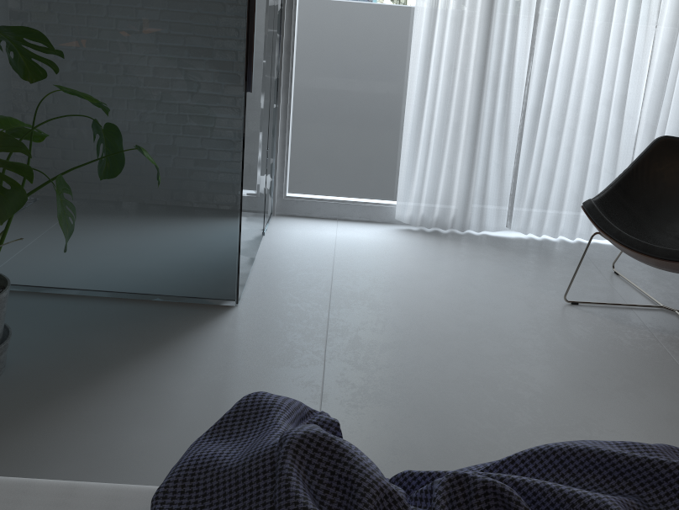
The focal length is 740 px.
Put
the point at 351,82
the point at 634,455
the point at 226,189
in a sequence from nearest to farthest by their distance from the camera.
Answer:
the point at 634,455 < the point at 226,189 < the point at 351,82

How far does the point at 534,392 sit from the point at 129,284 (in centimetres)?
156

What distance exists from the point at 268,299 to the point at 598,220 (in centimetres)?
137

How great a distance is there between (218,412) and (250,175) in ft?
3.55

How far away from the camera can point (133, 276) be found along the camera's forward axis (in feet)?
9.54

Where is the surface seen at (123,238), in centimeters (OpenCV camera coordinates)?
(-82, -6, 285)

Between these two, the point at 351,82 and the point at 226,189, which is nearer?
the point at 226,189

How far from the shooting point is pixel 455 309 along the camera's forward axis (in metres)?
3.05

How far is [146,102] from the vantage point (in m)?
2.67

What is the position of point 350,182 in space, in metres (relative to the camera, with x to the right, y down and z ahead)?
(0.06, -0.40, 4.05)

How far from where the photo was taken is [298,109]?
3917mm

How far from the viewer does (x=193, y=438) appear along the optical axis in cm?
211

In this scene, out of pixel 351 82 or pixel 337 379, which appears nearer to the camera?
pixel 337 379

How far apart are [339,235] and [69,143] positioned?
1.50 m

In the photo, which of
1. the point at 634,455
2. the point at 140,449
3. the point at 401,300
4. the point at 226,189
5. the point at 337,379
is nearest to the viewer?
the point at 634,455

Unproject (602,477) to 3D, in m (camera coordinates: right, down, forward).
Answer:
(0.37, 0.31, 1.07)

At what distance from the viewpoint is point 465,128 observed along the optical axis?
3837 millimetres

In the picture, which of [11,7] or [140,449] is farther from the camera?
[11,7]

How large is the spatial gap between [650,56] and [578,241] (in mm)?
1032

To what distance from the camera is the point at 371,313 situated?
295cm

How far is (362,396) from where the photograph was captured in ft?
7.78

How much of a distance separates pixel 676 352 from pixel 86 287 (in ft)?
7.44

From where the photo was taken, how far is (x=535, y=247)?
3.85m
